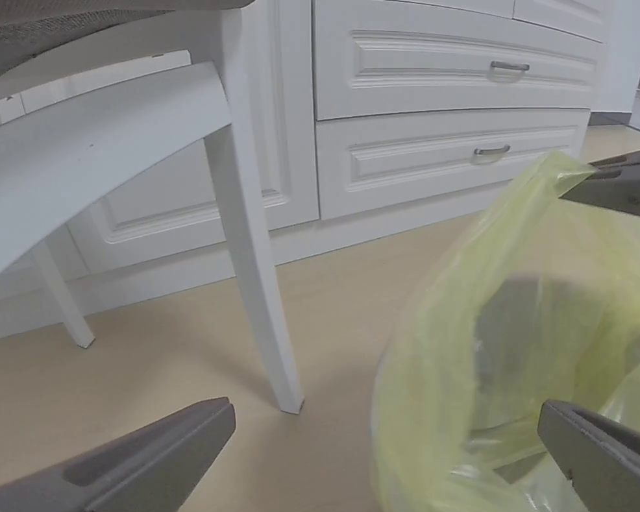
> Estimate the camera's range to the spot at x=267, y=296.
Roughly 28.5 cm
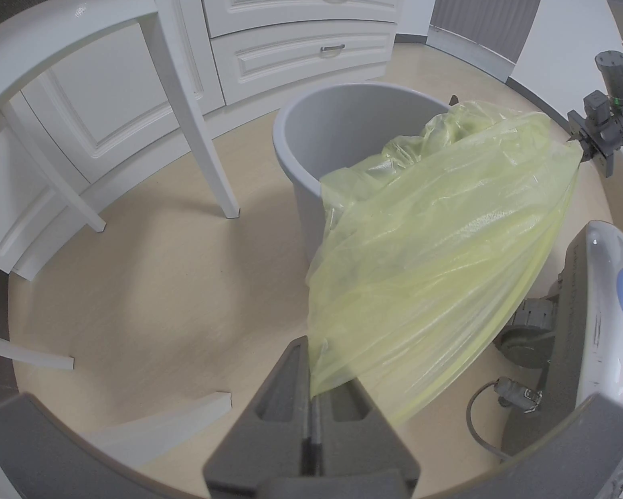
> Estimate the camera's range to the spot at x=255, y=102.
Roughly 51.1 cm
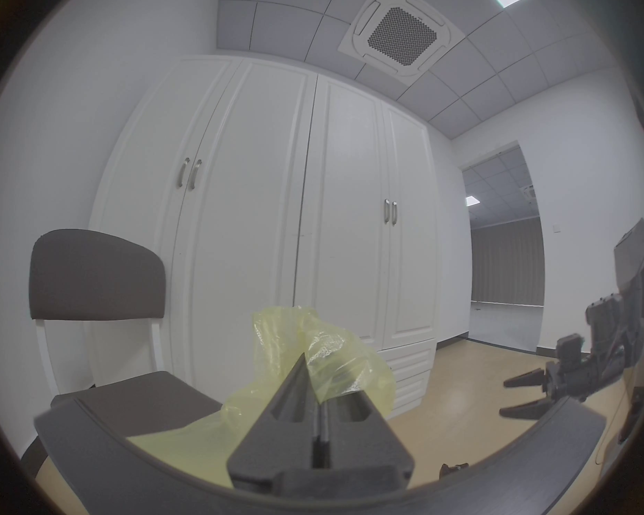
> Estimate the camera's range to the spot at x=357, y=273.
Roughly 67.7 cm
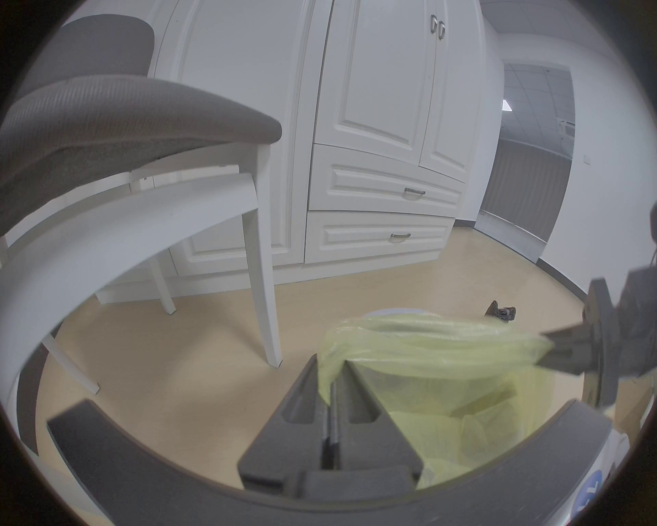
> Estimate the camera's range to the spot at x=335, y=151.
Roughly 42.8 cm
